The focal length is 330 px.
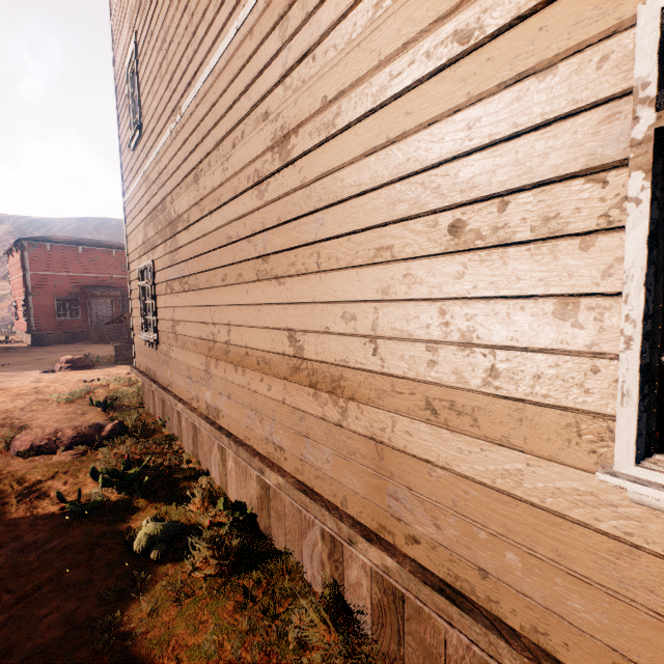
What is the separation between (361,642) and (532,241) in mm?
2861

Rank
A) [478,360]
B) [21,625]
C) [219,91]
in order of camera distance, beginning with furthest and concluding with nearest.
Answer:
[219,91], [21,625], [478,360]

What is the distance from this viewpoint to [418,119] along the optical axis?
64.9 inches

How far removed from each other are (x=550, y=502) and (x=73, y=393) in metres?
11.3

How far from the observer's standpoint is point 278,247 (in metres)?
2.74

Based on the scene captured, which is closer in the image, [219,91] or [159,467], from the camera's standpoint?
[219,91]

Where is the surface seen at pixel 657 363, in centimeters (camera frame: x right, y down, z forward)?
(106, 10, 108)

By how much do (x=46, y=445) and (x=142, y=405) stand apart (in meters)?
2.77

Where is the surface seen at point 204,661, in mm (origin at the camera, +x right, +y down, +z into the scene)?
(-887, 2298, 2316)

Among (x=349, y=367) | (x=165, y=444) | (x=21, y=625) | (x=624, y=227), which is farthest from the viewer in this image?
(x=165, y=444)

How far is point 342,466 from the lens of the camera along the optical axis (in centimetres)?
231

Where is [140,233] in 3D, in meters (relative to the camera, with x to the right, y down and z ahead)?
(-3.90, -2.00, 6.76)

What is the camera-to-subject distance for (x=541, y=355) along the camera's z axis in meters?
1.32

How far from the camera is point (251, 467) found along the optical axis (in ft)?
10.5

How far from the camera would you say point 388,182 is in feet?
5.98

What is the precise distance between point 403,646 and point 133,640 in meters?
1.96

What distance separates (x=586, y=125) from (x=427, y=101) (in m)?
0.74

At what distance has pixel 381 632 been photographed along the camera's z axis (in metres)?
2.29

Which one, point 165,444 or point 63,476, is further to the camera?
point 165,444

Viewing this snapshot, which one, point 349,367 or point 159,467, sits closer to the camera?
point 349,367

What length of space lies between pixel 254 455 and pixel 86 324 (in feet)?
90.4

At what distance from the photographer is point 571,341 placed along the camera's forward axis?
4.02 feet

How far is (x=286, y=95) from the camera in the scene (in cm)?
253
